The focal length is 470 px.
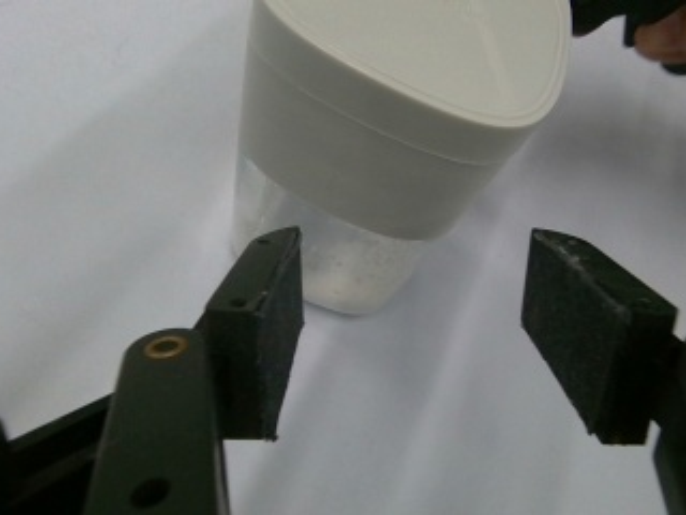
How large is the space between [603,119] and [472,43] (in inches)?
9.35

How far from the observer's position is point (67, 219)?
7.15 inches

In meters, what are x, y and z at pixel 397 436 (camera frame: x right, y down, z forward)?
(0.021, 0.067, 0.172)

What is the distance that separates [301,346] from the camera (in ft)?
0.589

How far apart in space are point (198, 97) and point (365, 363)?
14.6cm

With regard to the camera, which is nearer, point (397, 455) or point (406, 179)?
point (406, 179)

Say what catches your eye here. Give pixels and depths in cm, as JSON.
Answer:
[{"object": "jug", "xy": [397, 129], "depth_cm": 9.7}]

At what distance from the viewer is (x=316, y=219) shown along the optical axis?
0.134 metres

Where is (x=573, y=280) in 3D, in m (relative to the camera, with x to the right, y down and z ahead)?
(0.043, 0.004, 0.084)

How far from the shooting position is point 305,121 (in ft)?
0.339

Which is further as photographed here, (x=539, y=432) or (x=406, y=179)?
(x=539, y=432)

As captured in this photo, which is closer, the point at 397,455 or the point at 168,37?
the point at 397,455

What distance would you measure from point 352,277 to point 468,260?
0.079 meters

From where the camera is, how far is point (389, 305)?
0.196m

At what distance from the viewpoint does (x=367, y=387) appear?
0.178 m

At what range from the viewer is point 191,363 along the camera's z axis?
0.067 m

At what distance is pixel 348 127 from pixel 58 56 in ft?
0.605

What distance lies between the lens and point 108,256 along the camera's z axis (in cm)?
17.9
